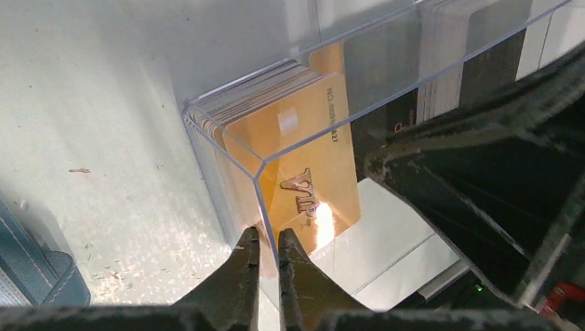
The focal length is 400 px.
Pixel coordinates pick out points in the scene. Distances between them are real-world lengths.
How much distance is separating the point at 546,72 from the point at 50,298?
18.0 centimetres

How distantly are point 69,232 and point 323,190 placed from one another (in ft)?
0.36

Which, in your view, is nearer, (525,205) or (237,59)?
(525,205)

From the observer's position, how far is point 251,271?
0.329ft

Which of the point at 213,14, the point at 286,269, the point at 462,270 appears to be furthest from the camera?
the point at 462,270

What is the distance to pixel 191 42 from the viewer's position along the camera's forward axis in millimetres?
155

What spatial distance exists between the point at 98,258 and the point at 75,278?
0.068 ft

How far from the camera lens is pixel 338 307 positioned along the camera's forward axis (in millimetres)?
78

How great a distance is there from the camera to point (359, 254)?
293 mm

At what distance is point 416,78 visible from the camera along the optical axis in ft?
0.76

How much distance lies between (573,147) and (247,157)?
0.10 metres

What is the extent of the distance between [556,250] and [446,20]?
132 millimetres

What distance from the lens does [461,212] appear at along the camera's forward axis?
5.91 inches

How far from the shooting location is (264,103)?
0.498 feet

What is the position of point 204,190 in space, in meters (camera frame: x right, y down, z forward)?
(-0.042, 0.012, 0.187)

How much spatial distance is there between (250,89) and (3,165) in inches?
3.68

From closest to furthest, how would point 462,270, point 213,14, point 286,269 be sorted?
point 286,269 < point 213,14 < point 462,270

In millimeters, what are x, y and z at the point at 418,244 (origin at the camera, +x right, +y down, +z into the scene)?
(108, 69, 346)

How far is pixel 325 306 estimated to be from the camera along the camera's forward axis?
7.8cm

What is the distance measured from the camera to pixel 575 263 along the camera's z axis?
113mm

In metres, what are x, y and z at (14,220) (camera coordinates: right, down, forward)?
(-0.099, 0.020, 0.136)

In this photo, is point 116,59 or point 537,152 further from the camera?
point 116,59
